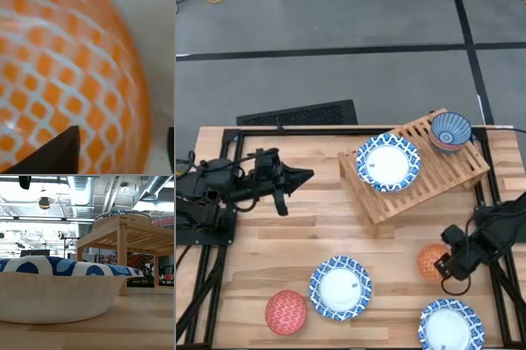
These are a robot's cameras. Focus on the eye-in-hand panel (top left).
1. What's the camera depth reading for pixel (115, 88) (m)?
0.129 metres
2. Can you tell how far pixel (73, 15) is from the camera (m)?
0.127 metres
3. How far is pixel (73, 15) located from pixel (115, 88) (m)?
0.044 metres
